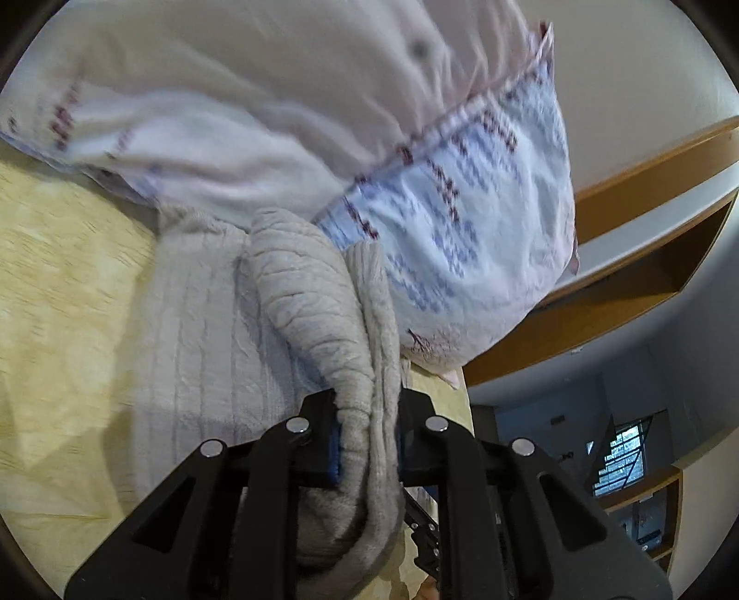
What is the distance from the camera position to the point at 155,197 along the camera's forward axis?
0.140m

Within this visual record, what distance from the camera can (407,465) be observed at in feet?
0.219

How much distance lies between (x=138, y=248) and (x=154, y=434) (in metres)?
0.128

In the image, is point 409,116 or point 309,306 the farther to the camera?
point 409,116

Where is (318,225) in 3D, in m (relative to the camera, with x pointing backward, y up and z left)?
(-0.248, 0.070, 0.046)

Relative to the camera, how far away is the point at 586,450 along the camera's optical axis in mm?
3036

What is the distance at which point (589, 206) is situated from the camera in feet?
1.260

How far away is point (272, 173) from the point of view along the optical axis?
0.174 meters

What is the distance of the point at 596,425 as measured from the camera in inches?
121.64

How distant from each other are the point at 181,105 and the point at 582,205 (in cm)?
56.9

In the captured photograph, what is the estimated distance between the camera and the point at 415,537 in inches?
6.30

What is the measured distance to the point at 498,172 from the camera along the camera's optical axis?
237 mm

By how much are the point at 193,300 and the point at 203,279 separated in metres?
0.016

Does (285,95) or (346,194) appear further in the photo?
(346,194)

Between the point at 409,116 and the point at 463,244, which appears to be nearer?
the point at 409,116

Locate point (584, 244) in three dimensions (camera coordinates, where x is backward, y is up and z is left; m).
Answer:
(-0.490, 0.128, -0.479)

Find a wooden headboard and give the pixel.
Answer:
(647, 185)

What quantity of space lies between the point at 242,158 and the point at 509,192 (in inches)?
9.79
